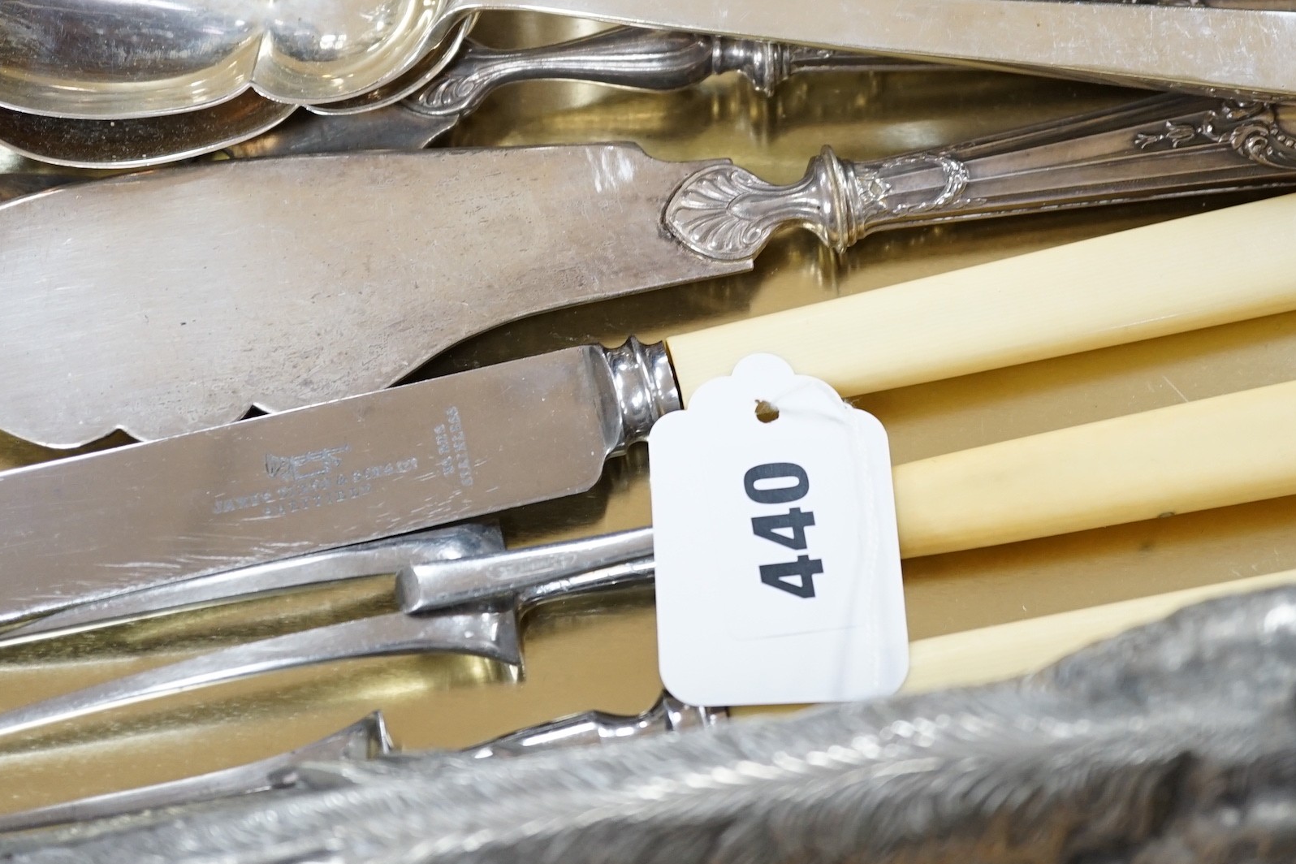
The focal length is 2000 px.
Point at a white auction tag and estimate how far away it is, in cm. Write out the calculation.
Pixel: (776, 546)
Opposite edges: (750, 356), (794, 699)
Span in pixels = sqrt((794 - 750)^2 + (699 - 356)^2) = 346 px
True span ≈ 4.7 cm
Distance from the camera = focal length * true span / span in pixels = 2000 * 4.7 / 346 = 27.2 cm
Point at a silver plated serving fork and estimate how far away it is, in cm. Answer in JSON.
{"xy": [364, 11], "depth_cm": 30.9}
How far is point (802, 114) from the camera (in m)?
0.316
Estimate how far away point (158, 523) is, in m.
0.278
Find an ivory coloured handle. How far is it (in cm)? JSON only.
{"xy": [1136, 283], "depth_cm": 28.3}
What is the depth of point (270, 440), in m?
0.280
